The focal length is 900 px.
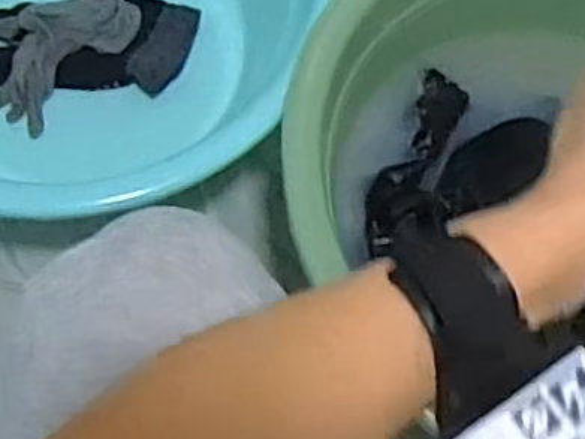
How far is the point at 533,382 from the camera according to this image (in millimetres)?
318

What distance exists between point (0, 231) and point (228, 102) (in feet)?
0.856

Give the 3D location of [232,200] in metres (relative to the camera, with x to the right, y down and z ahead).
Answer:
(-0.057, -0.019, 0.848)

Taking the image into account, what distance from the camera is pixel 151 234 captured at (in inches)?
14.29

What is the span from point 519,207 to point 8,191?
477 millimetres

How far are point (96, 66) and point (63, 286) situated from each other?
54.9cm

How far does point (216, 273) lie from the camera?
14.14 inches

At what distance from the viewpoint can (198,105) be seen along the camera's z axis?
3.005 ft

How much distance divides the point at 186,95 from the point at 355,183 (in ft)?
0.699

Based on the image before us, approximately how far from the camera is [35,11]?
87.6 cm

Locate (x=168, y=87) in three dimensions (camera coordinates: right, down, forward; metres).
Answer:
(-0.127, -0.135, 0.906)

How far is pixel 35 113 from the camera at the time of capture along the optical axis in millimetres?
859

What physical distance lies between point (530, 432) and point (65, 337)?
17.2 centimetres

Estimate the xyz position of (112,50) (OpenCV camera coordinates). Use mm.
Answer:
(-179, -168, 876)

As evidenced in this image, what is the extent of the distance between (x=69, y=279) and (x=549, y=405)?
0.187 meters

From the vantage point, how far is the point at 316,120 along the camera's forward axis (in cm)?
69.4

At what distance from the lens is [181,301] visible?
13.41 inches

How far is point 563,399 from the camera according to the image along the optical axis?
1.036 feet
